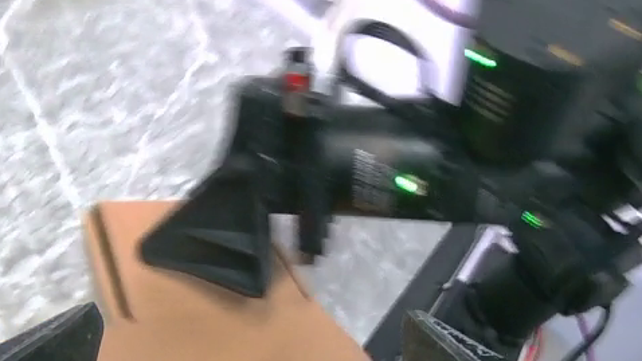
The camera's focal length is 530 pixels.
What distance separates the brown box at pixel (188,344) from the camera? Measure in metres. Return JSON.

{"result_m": 0.261}

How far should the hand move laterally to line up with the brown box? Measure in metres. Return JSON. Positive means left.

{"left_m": 0.035}

